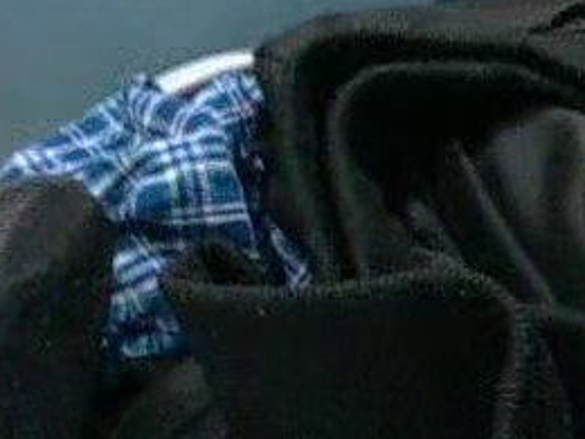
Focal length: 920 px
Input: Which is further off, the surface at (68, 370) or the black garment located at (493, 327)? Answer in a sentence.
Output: In terms of distance to the camera, between the surface at (68, 370) and the black garment located at (493, 327) the larger belongs to the black garment located at (493, 327).
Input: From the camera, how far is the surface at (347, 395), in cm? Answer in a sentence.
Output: The z-distance from the camera to the surface at (347, 395) is 20 centimetres.
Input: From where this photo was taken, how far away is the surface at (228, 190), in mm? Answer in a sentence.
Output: The camera is separated from the surface at (228, 190) by 282 millimetres.
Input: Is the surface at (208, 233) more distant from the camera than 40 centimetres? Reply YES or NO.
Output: NO
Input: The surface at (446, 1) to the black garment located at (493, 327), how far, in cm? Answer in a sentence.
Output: The straight-line distance between the surface at (446, 1) and the black garment located at (493, 327) is 24 centimetres.
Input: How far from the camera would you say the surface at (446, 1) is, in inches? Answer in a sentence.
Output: In this image, the depth of the surface at (446, 1) is roughly 15 inches.
